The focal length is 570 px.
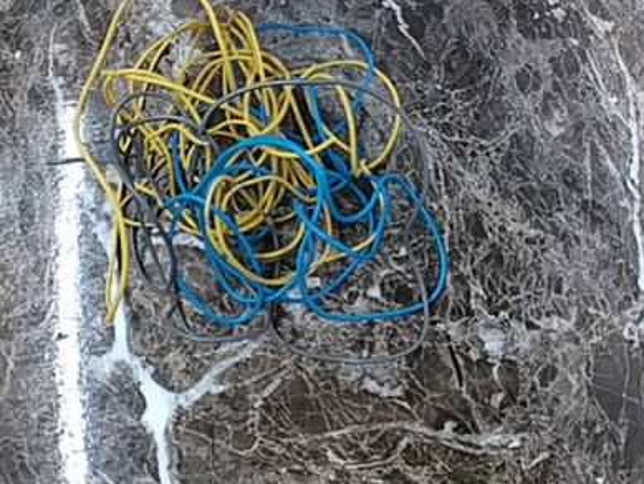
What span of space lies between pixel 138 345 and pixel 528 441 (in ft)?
0.515

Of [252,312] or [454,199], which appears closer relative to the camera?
[252,312]

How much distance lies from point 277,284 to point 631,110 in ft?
0.674

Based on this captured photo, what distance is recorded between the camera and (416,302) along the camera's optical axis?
0.221 m

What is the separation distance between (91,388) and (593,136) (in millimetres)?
253

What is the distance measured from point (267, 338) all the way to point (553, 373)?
117 millimetres

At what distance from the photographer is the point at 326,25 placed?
0.263m

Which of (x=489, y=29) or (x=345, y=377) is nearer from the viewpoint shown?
(x=345, y=377)

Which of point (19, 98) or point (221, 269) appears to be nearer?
point (221, 269)

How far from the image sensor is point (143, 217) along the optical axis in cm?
22.3

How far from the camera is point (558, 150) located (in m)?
0.251

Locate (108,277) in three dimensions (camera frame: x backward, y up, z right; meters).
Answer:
(-0.214, -0.014, -0.084)

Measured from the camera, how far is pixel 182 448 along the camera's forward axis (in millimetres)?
196

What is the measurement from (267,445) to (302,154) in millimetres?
109

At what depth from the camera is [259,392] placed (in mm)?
205

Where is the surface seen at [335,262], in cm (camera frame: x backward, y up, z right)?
(-22.4, -0.8, 0.5)

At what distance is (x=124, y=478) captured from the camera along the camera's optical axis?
18.9 centimetres

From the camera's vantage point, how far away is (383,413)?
0.206 metres

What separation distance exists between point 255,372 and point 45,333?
0.279 ft

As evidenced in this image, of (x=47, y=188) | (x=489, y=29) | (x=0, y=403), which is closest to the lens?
(x=0, y=403)

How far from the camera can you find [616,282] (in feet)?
0.760

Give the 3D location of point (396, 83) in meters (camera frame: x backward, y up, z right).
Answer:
(-0.255, 0.073, 0.034)

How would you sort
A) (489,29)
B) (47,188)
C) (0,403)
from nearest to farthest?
(0,403) < (47,188) < (489,29)
